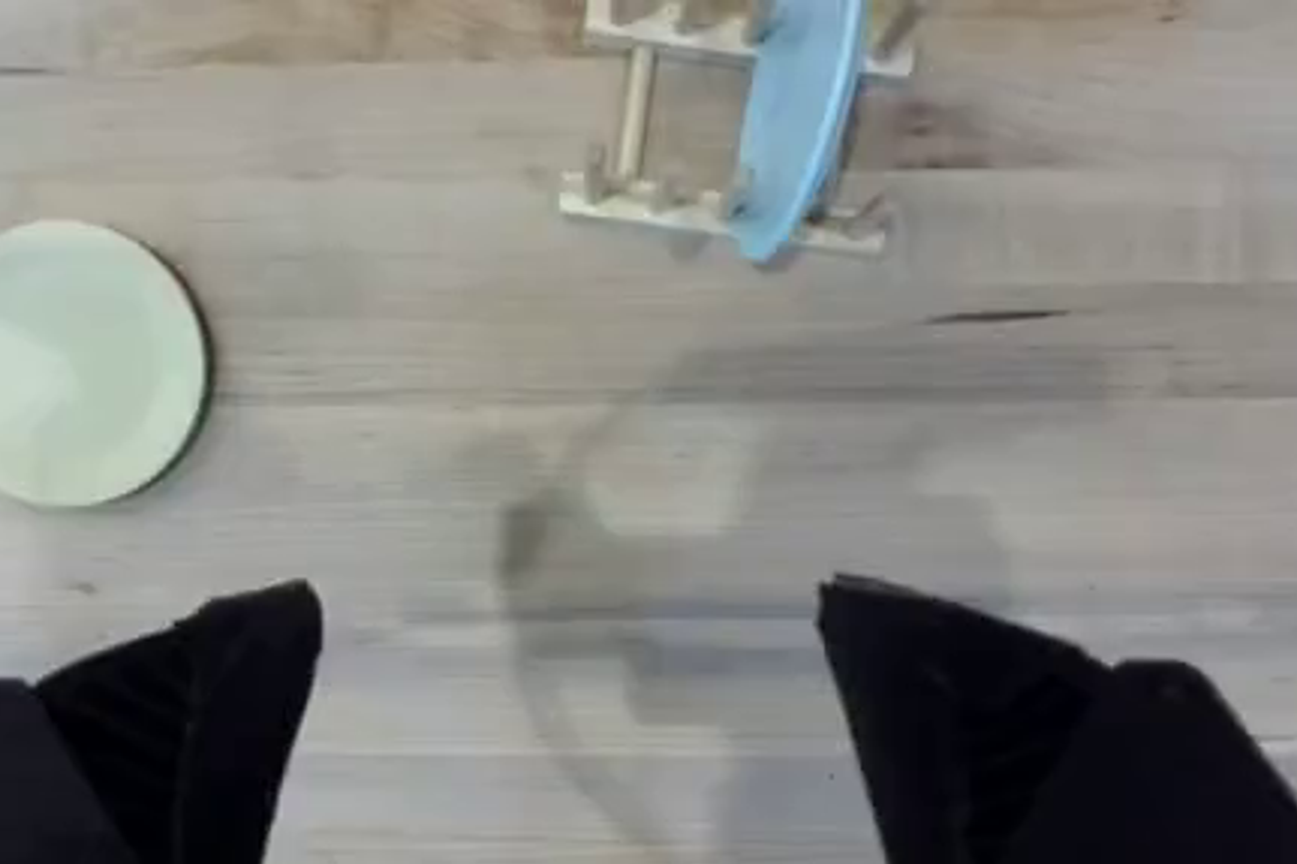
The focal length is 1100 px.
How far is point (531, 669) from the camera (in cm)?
45.7
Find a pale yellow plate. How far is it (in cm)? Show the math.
Location: (67, 359)
Edge pixels: (67, 221), (67, 507)
Size in pixels = 507 - 221 = 286 px
Real size ≈ 11.7 cm
Depth = focal length · real size / size in pixels = 1100 · 11.7 / 286 = 45.0 cm
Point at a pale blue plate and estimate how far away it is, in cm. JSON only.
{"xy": [807, 121], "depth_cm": 34.1}
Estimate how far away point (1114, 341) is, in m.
0.439
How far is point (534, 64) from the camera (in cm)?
43.9
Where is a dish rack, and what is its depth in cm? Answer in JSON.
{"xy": [675, 121], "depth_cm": 43.6}
